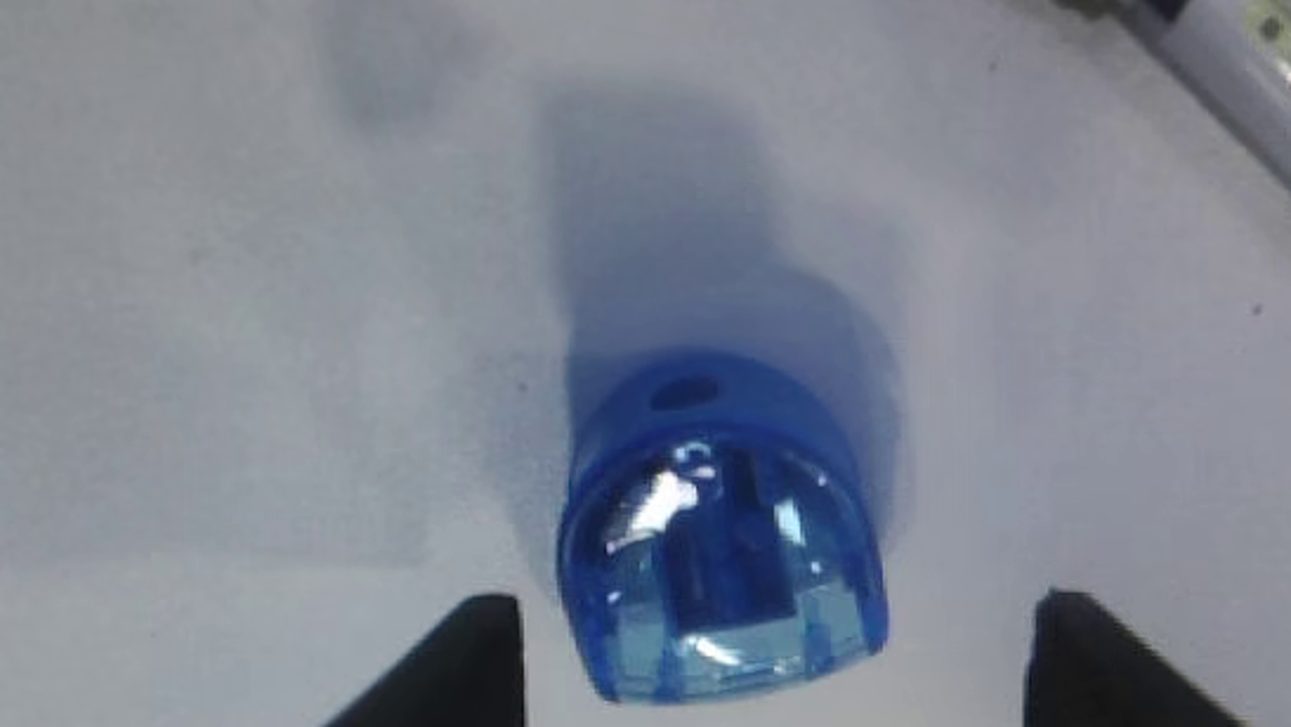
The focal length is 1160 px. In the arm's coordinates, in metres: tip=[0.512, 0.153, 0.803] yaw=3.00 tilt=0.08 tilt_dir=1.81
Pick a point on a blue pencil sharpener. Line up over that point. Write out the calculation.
Blue pencil sharpener: at (721, 555)
Going straight down, the gripper lands at: (776, 615)
Gap right in the image ~ -0.006 m
Gap up in the image ~ 0.008 m
Image right, in the arm's axes = (cos(yaw), sin(yaw)) = (cos(3.00), sin(3.00)) = (-0.990, 0.141)
Image up, in the arm's axes = (-sin(yaw), cos(yaw)) = (-0.141, -0.990)
Move = gap right * image right + gap up * image up = -0.006 * (-0.990, 0.141) + 0.008 * (-0.141, -0.990) = (0.005, -0.009) m
Goal = tip + move = (0.512, 0.153) + (0.005, -0.009) = (0.517, 0.144) m
Length of the move = sqrt(0.005**2 + (-0.009)**2) = 0.010 m
Already lined up (within 0.02 m)? 0.010 < 0.02, so yes
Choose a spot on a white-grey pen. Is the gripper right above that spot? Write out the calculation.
White-grey pen: at (1289, 71)
Going straight down, the gripper lands at: (776, 615)
Gap right in the image ~ 0.050 m
Gap up in the image ~ 0.058 m
Image right, in the arm's axes = (cos(yaw), sin(yaw)) = (cos(3.00), sin(3.00)) = (-0.990, 0.141)
Image up, in the arm's axes = (-sin(yaw), cos(yaw)) = (-0.141, -0.990)
Move = gap right * image right + gap up * image up = 0.050 * (-0.990, 0.141) + 0.058 * (-0.141, -0.990) = (-0.058, -0.050) m
Goal = tip + move = (0.512, 0.153) + (-0.058, -0.050) = (0.454, 0.103) m
Length of the move = sqrt((-0.058)**2 + (-0.050)**2) = 0.077 m
Lined up (within 0.02 m)? 0.077 >= 0.02, so no
